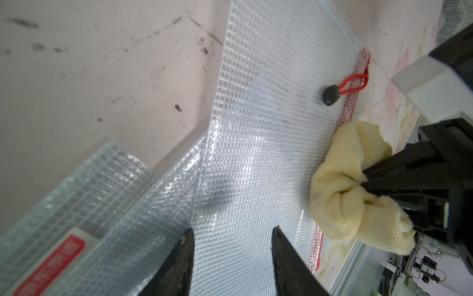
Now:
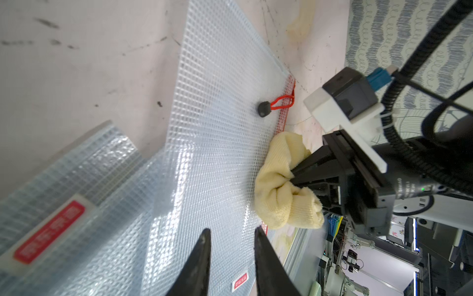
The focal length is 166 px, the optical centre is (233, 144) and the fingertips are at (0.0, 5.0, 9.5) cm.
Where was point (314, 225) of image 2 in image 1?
[398, 249]
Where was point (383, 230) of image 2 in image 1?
out of view
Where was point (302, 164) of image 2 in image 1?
[382, 164]
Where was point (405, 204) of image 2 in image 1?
out of view
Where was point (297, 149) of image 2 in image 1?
[373, 143]
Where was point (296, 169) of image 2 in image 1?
[371, 170]
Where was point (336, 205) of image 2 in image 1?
[437, 228]
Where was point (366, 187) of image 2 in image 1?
out of view
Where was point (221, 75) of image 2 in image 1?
[273, 53]
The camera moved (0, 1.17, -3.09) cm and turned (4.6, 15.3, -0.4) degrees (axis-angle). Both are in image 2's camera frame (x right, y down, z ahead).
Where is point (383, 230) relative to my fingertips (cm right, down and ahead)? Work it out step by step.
In image 1: out of view, so can't triangulate
Depth ≈ 15.9 cm
Right of the camera ≈ 14.5 cm
Down from the camera ≈ 7.7 cm
From the fingertips = (right, down, depth) - fingertips = (14.5, 7.7, 15.9) - (0.0, 5.0, 9.5) = (14.5, 2.7, 6.4) cm
Would closing now pinch that exact spot? no
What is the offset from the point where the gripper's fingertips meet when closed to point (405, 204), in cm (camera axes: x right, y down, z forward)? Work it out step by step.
In image 1: out of view, so can't triangulate
Depth ≈ 18.7 cm
Right of the camera ≈ 19.4 cm
Down from the camera ≈ 6.3 cm
From the fingertips = (right, down, depth) - fingertips = (19.4, 6.3, 18.7) - (0.0, 5.0, 9.5) = (19.4, 1.3, 9.2) cm
Would closing now pinch that exact spot? no
